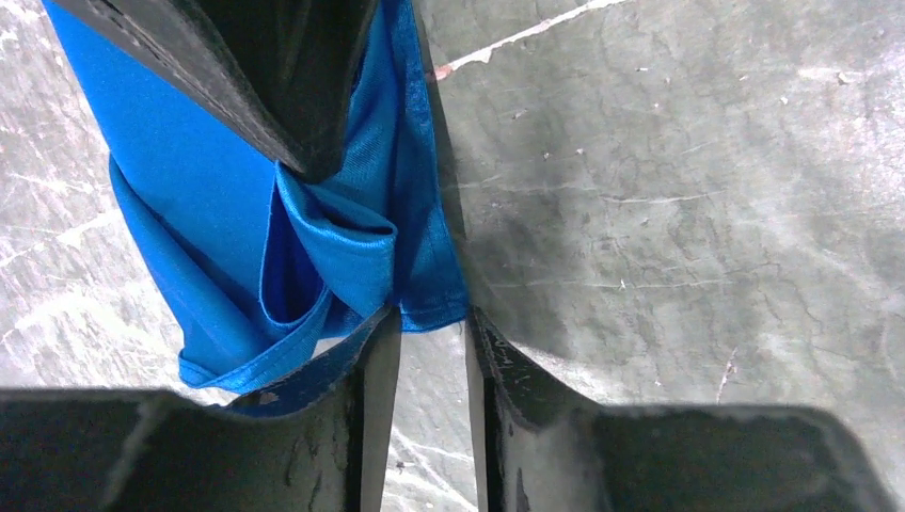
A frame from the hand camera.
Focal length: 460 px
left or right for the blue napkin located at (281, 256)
For the blue napkin located at (281, 256), it's left.
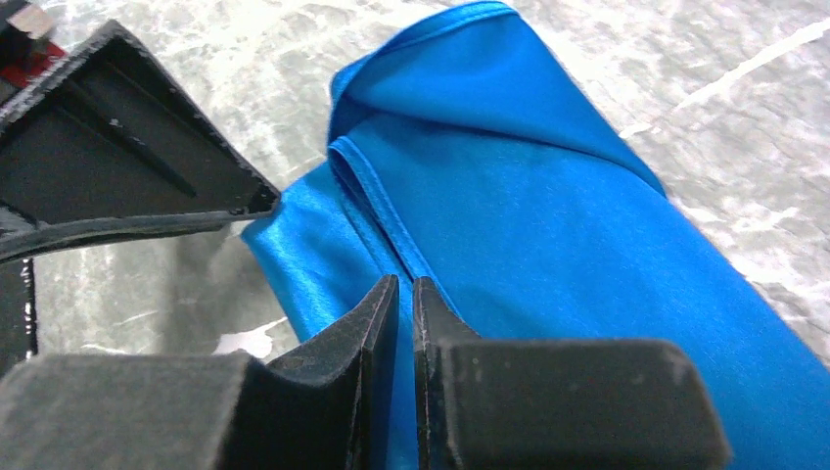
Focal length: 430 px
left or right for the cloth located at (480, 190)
For the cloth located at (480, 190), it's right.
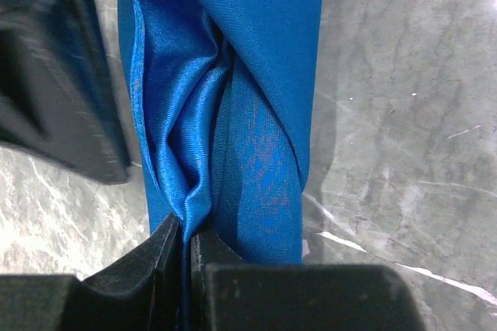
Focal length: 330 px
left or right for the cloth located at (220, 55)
For the cloth located at (220, 55), it's right.
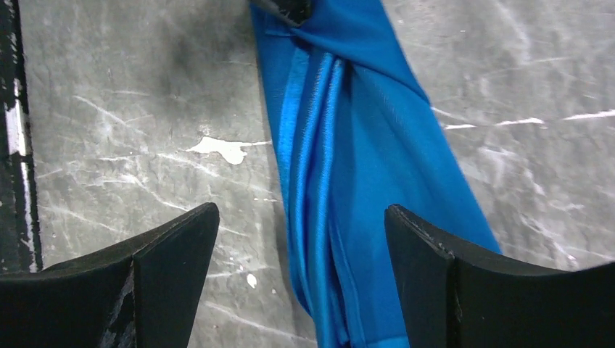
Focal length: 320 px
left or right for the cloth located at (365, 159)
For the cloth located at (365, 159), it's right.
